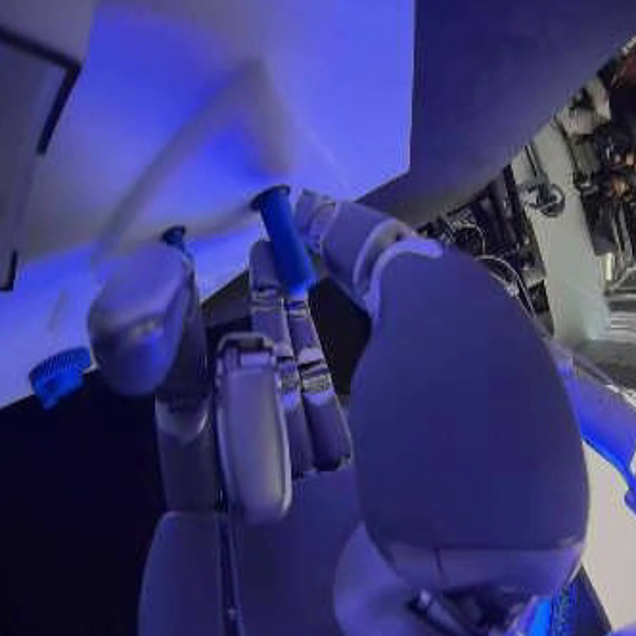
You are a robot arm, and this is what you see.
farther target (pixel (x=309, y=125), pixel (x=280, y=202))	pixel (x=280, y=202)
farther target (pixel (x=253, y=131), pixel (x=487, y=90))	pixel (x=487, y=90)
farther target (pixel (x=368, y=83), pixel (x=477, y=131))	pixel (x=477, y=131)
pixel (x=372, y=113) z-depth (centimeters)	10.3
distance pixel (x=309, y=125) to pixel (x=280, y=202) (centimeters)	3.2
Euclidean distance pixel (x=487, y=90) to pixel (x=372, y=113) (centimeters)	8.8
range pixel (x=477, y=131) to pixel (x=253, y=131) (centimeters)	19.0
